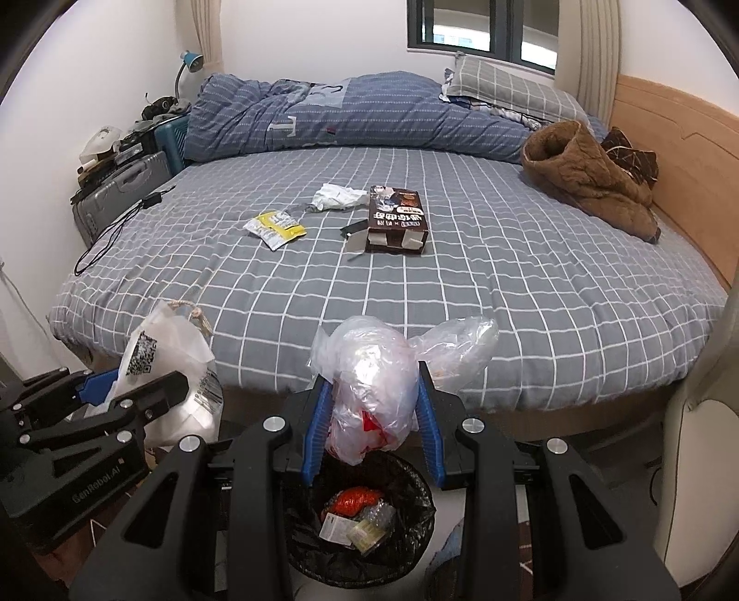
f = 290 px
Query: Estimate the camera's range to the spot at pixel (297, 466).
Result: 6.4 centimeters, roughly.
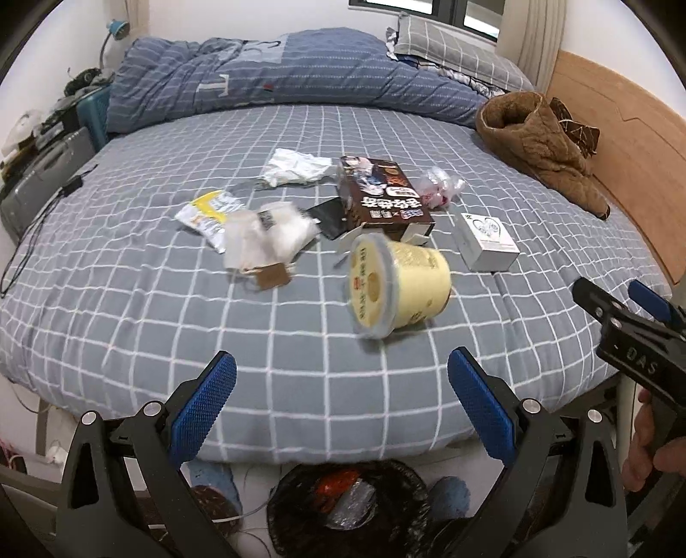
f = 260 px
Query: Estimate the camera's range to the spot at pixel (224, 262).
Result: 25.6 centimeters, roughly.
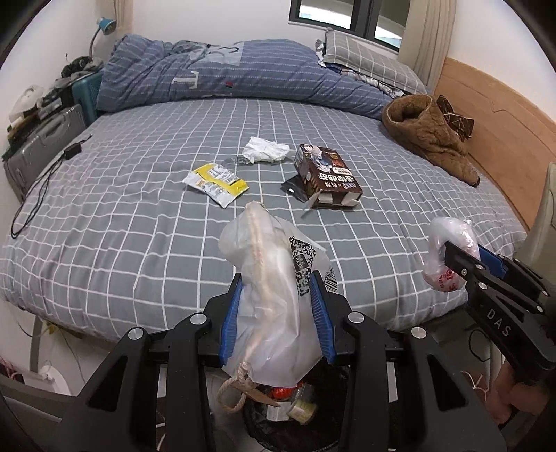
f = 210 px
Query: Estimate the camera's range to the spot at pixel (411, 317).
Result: 29.2 centimeters, roughly.
